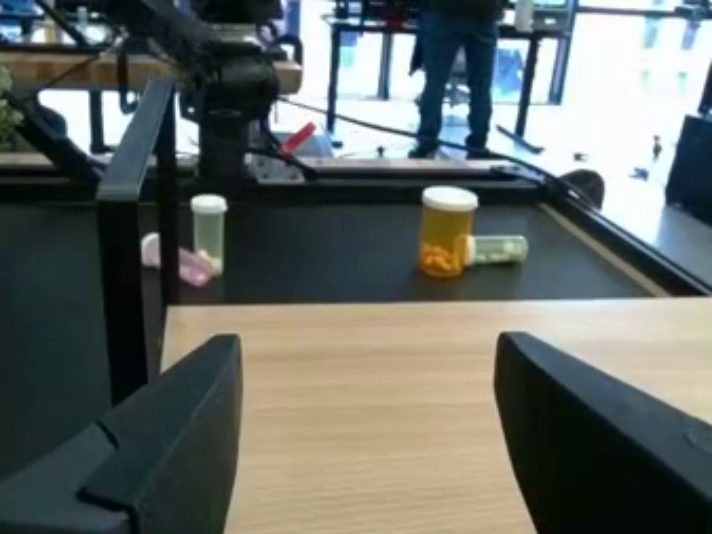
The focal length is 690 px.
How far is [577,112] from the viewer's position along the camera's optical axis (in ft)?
12.943

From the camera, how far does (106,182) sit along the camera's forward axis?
0.195 meters

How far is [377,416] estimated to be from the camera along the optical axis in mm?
335

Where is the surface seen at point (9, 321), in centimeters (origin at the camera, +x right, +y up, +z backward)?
(-24.0, -3.8, -46.1)

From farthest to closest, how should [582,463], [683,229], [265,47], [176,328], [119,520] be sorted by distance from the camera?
1. [683,229]
2. [265,47]
3. [176,328]
4. [582,463]
5. [119,520]

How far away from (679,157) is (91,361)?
3.271 m

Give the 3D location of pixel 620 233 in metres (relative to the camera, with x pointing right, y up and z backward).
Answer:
(0.252, 0.033, -0.673)

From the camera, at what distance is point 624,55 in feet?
12.647

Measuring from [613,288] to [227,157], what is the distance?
393 millimetres

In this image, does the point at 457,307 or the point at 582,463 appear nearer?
the point at 582,463

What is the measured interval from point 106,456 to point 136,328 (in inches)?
5.39

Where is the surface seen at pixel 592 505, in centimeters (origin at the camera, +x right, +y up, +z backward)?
(2.8, -2.8, -8.4)

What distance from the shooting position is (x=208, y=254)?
0.550 meters

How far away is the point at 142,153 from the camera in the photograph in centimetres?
22.8

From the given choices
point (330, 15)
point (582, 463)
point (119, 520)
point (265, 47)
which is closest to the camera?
point (119, 520)

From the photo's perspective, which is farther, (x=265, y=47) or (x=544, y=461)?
(x=265, y=47)

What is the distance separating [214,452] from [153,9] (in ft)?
2.327

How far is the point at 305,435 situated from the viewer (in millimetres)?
317

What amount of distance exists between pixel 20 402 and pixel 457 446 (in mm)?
246

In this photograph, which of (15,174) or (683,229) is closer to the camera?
(15,174)

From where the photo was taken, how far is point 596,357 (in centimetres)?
39.7

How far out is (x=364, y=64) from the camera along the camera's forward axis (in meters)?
3.608
